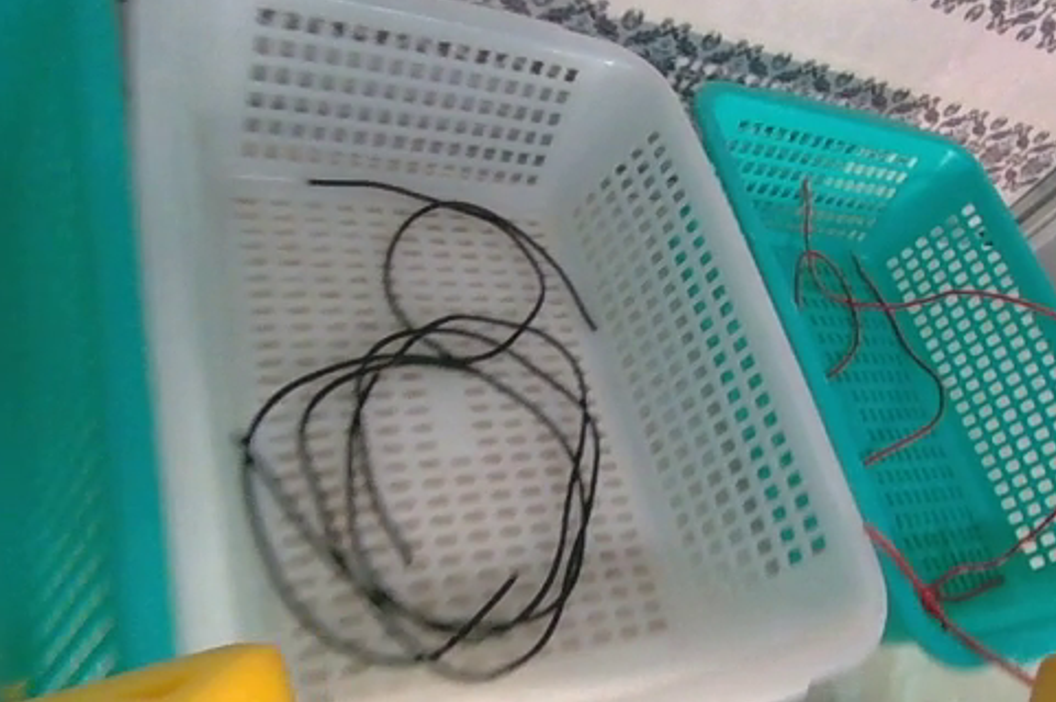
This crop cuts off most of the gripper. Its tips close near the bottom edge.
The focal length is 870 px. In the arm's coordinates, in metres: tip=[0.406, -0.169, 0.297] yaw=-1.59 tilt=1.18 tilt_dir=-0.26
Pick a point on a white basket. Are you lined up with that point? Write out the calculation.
White basket: pixel (626, 670)
Where the gripper would land if lowered vertically: below the image
Offset right in the image ≈ 0.140 m
Offset up in the image ≈ 0.110 m
Image right, in the arm's axes = (cos(yaw), sin(yaw)) = (cos(-1.59), sin(-1.59)) = (-0.019, -1.000)
Image up, in the arm's axes = (-sin(yaw), cos(yaw)) = (1.000, -0.019)
Move = offset right × image right + offset up × image up = 0.140 × (-0.019, -1.000) + 0.110 × (1.000, -0.019) = (0.107, -0.142) m
New position = tip + move = (0.406, -0.169) + (0.107, -0.142) = (0.513, -0.311) m
Length of the move = √(0.107² + (-0.142)²) = 0.178 m
Lined up (within 0.02 m)? 0.178 ≥ 0.02, so no
